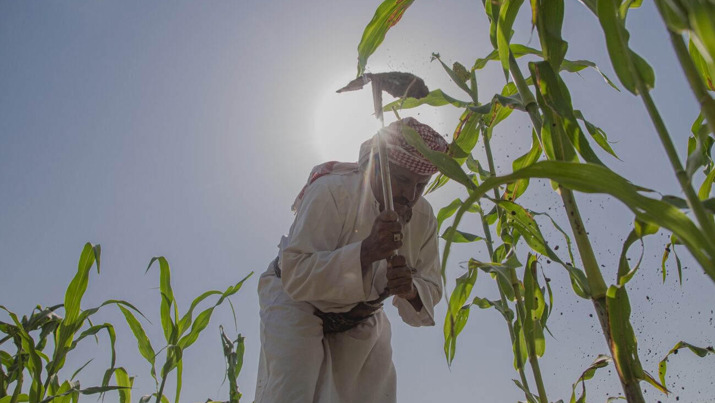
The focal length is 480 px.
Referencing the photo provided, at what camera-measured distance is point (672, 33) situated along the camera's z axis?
52 cm

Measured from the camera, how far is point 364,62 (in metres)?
1.28

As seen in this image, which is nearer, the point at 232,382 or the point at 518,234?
the point at 518,234

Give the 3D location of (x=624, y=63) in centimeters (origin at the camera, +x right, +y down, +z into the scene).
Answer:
(33, -17, 59)

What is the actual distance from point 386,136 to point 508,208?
67 cm

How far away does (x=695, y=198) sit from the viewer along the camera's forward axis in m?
0.53

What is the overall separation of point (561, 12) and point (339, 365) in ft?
4.71

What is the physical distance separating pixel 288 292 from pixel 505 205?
34.4 inches

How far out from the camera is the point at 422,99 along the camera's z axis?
1.56 m

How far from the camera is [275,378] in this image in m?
1.63

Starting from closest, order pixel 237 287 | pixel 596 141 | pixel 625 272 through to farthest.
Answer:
1. pixel 625 272
2. pixel 596 141
3. pixel 237 287

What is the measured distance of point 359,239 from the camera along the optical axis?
1.86m

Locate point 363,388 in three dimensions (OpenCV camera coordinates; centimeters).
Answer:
(2, 72, 184)

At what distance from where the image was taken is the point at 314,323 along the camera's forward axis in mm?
1733

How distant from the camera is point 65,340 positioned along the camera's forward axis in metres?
1.84

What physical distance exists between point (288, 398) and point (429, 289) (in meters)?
0.65

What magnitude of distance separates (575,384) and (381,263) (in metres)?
0.76

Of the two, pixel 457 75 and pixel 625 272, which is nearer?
pixel 625 272

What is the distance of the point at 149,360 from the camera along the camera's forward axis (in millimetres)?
2125

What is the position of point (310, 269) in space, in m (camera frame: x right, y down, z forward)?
(-0.15, 0.22, 1.58)

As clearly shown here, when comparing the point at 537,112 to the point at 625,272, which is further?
the point at 537,112

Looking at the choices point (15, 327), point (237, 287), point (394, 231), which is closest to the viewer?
point (394, 231)

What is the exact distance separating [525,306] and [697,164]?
0.59 metres
